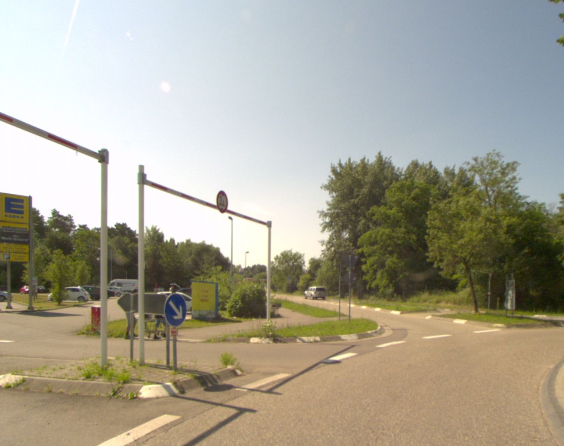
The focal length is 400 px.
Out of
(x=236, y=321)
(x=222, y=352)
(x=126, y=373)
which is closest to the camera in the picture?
(x=126, y=373)

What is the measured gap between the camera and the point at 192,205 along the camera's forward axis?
9.68m

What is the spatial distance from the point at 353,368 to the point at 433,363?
205cm

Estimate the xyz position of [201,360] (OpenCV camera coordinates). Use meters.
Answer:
(-2.01, 3.49, 9.86)

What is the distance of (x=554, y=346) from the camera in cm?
1073

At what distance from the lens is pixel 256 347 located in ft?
40.4

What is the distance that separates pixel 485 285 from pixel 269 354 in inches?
1169

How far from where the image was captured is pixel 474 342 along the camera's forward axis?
11.8 m

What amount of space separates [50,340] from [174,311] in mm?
10397

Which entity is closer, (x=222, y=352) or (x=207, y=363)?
(x=207, y=363)

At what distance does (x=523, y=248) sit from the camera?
28.8 metres

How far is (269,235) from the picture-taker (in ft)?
44.8

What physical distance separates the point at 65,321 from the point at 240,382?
719 inches

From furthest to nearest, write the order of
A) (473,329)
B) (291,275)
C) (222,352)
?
(291,275) → (473,329) → (222,352)

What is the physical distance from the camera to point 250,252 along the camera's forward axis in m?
47.3

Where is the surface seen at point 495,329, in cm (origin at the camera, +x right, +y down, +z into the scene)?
(915, 444, 1565)

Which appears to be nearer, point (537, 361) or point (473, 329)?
point (537, 361)

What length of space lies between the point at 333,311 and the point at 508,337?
1571cm

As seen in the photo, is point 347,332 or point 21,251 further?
point 21,251

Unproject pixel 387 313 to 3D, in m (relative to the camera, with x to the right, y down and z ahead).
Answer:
(7.48, 6.27, 26.70)

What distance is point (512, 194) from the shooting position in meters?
29.4

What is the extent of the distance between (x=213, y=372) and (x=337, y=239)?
47988mm

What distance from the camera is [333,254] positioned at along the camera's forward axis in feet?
179
